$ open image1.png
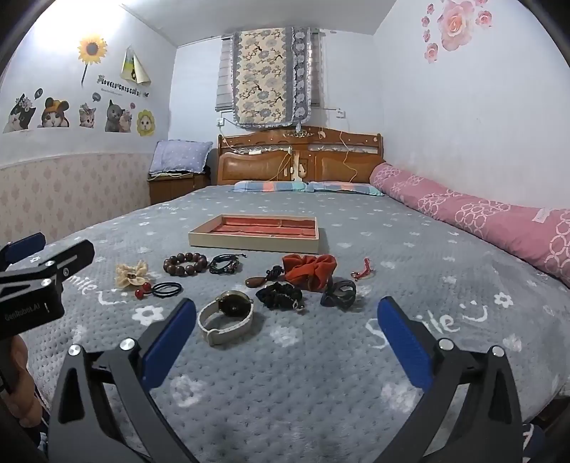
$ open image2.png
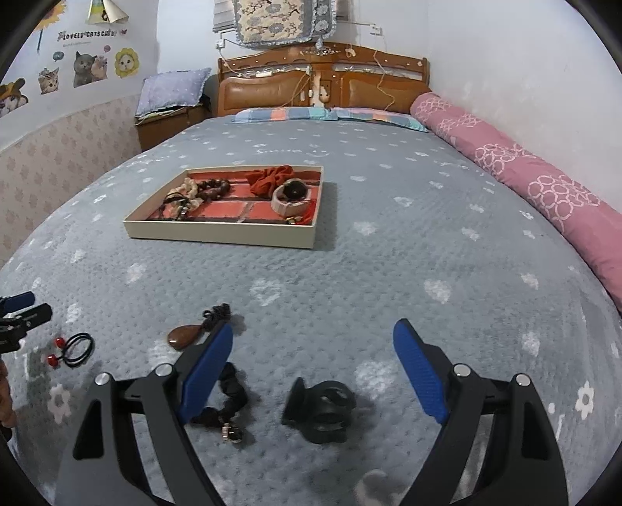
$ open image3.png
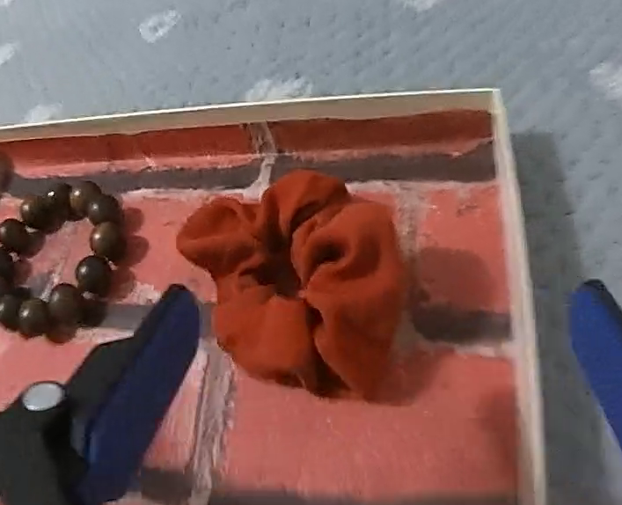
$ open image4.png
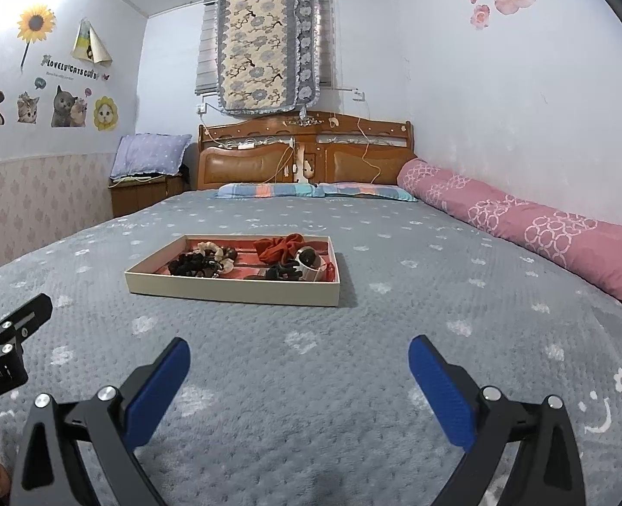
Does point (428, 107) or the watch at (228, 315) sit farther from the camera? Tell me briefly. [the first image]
I think point (428, 107).
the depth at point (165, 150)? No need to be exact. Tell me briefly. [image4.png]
I'd say 1.75 metres.
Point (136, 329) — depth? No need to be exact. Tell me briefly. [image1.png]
0.21 metres, roughly.
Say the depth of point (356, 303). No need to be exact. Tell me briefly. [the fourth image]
0.36 metres, roughly.
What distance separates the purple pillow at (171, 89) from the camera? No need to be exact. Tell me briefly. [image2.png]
Maybe 1.36 metres.
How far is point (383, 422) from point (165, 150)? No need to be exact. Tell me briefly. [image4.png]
~2.19 metres
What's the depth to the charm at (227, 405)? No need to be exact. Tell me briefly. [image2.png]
I'd say 0.14 metres.
